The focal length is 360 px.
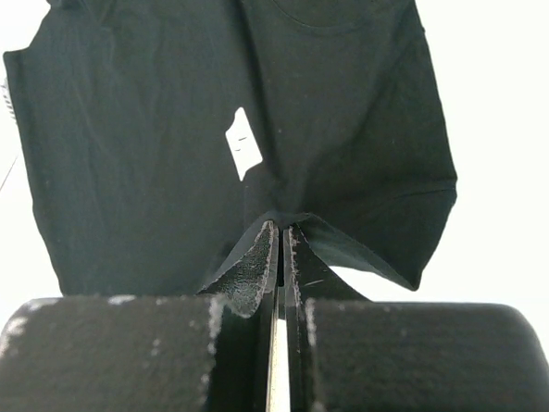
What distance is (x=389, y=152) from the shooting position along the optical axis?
0.246m

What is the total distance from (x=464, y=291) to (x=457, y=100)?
11.9cm

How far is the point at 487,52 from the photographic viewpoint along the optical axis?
0.205 meters

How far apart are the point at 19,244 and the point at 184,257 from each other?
45.7cm

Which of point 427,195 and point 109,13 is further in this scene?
point 109,13

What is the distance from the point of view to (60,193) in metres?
0.540

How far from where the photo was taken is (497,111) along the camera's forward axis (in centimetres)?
20.6

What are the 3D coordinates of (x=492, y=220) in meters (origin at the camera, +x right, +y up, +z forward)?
(0.131, -0.009, 0.212)

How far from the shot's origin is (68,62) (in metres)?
0.490

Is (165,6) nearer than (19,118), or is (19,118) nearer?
(165,6)

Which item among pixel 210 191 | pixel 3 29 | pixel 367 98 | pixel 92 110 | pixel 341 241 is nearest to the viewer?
pixel 341 241

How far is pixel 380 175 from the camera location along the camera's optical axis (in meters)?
0.250

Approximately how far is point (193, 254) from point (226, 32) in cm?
21.6

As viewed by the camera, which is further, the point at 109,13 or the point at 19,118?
the point at 19,118

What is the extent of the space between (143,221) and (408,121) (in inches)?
12.32

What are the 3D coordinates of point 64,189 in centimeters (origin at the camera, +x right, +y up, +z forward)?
(-30.7, 2.4, 53.3)

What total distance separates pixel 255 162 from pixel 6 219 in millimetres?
626

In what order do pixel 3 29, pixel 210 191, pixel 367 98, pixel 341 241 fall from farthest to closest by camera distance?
pixel 3 29, pixel 210 191, pixel 367 98, pixel 341 241

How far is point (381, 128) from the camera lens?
24.7 cm

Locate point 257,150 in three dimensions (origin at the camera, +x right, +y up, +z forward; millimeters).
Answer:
(-14, 47, 305)

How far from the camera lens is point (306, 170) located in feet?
0.910

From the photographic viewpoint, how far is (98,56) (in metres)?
0.445

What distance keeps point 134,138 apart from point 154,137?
0.036 meters
